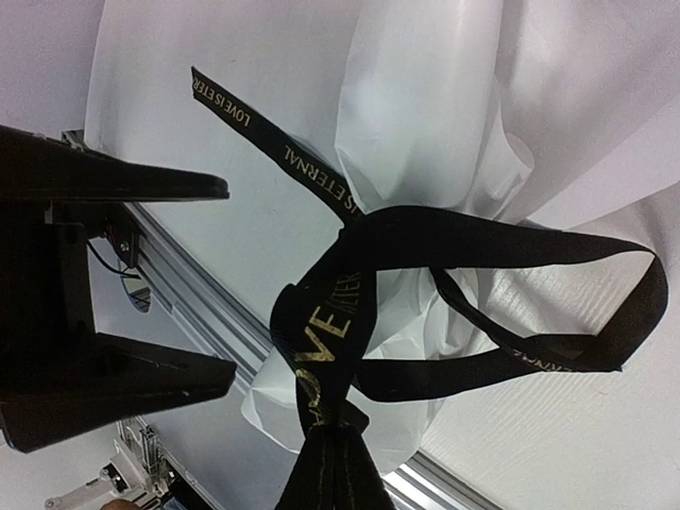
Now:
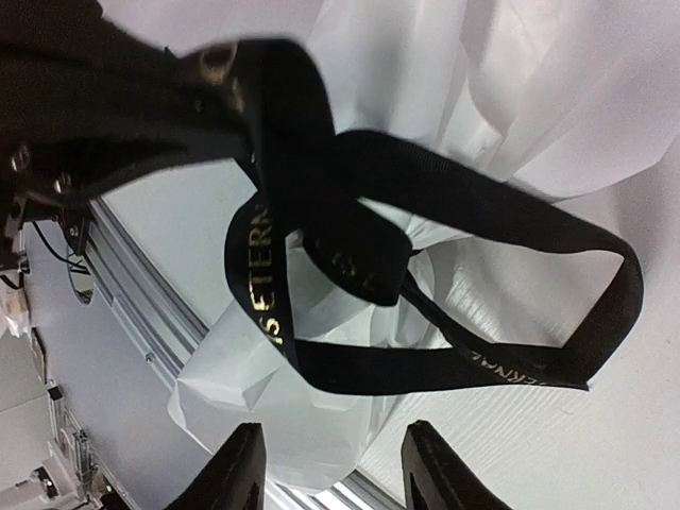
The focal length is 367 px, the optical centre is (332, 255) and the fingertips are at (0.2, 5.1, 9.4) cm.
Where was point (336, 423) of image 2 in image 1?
[395, 414]
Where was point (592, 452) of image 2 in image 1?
[626, 427]
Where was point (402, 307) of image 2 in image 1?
[449, 315]
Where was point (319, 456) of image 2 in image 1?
[382, 443]
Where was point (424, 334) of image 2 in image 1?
[471, 333]
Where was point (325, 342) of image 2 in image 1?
[385, 358]
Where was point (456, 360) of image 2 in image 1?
[500, 359]
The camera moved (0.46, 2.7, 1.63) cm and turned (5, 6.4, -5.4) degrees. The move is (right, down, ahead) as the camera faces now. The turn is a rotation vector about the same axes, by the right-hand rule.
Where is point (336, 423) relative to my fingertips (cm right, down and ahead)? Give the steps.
Match in image 1: (395, 414)
Lens distortion: small
With the camera's turn undone = (395, 414) rotated by (-5, -6.4, 5.4) degrees = (338, 455)
Disparity in y = 455 - 423 = 32 px
Pixels from centre = 455 - 255 = 200 px
Depth = (focal length × move down - pixels from centre × move ahead) / disparity = (367 × 2.7 - 200 × 1.63) / 32 = (990.9 - 326) / 32 = 664.9 / 32 = 20.8 cm
Right of the camera ≈ 0.2 cm
Down from the camera ≈ 10.2 cm
Offset = (right, down, depth) - fingertips = (0.2, 10.2, 20.8) - (0.2, 5.1, 9.4) = (0.0, 5.1, 11.4) cm
Would the fingertips close on that exact spot? no
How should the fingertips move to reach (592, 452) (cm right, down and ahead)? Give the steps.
Match in image 1: (626, 427)
Lens distortion: too large to triangulate
Depth by eye ≈ 16.6 cm
Right of the camera ≈ 16.3 cm
Down from the camera ≈ 12.3 cm
Offset = (right, down, depth) - fingertips = (16.3, 12.3, 16.6) - (0.2, 5.1, 9.4) = (16.1, 7.2, 7.2) cm
Would the fingertips close on that exact spot? no
